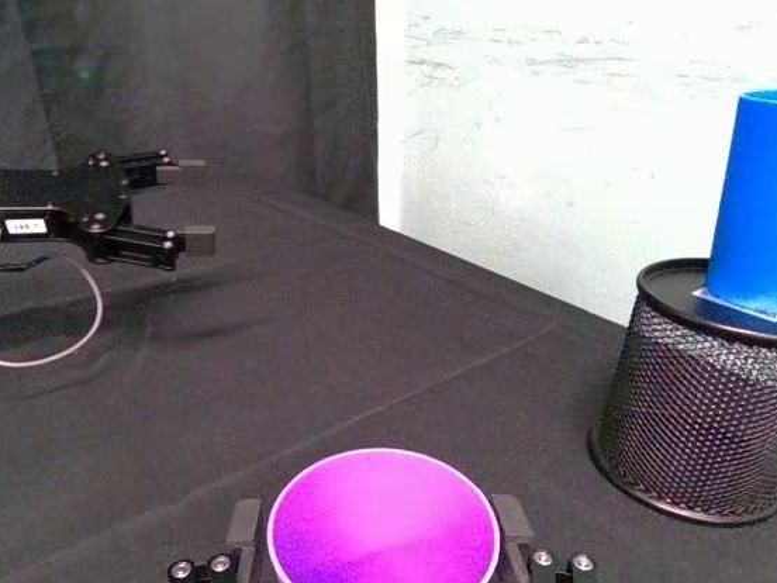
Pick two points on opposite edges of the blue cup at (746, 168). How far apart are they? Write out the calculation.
Physical span: about 8.7 cm
Edges: (746, 93), (746, 307)
Span in the image = 307 - 93 = 214 px
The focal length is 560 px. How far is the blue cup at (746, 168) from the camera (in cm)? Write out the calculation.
Distance = focal length * physical span / span in the image = 560 * 8.7 / 214 = 22.8 cm
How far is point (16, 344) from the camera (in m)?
0.41
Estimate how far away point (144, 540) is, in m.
0.25
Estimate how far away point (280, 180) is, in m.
0.89
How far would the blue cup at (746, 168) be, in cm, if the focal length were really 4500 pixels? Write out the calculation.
Distance = focal length * physical span / span in the image = 4500 * 8.7 / 214 = 182.9 cm
